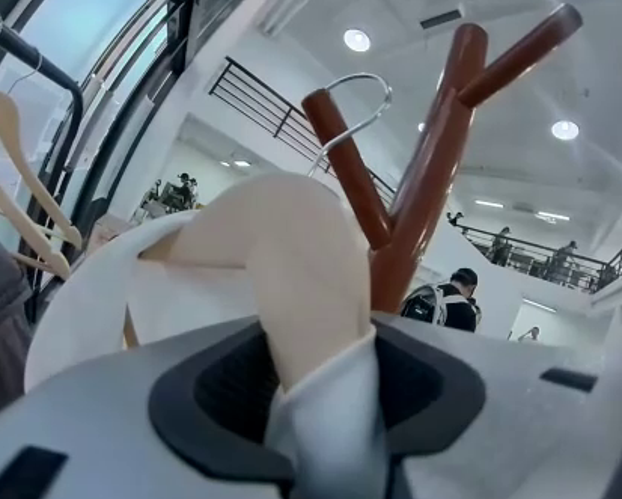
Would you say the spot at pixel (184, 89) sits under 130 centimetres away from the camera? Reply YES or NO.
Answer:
NO
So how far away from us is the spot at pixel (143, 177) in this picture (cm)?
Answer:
255.6 centimetres, roughly.
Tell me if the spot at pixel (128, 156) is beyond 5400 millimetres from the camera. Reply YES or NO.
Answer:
NO
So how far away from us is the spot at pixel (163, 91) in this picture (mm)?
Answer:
It's about 2075 millimetres away.
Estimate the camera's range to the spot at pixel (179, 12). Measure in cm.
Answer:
Depth: 92.2 centimetres.
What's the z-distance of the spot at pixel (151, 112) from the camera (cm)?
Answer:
About 214.8 centimetres from the camera.
